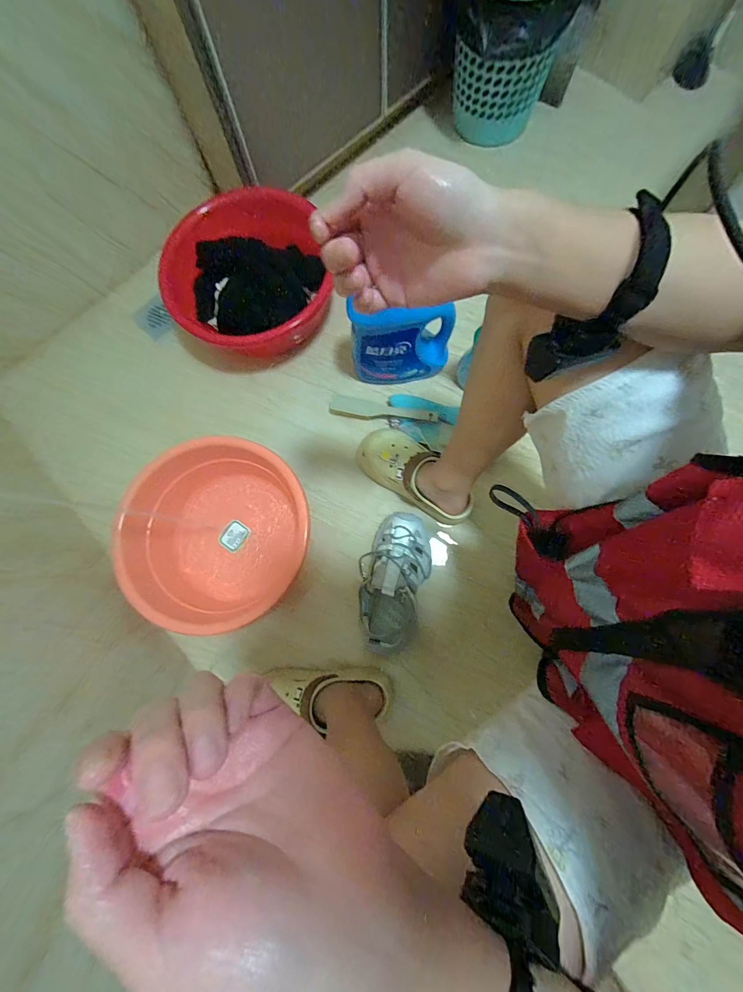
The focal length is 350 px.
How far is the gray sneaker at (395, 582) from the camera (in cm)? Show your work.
Edges: (397, 512), (393, 652)
Real size parallel to the image plane ≈ 25.7 cm
Apparent size = √((397 - 393)² + (652 - 512)²) = 140 px
Depth = focal length · real size / apparent size = 350 · 25.7 / 140 = 64.2 cm
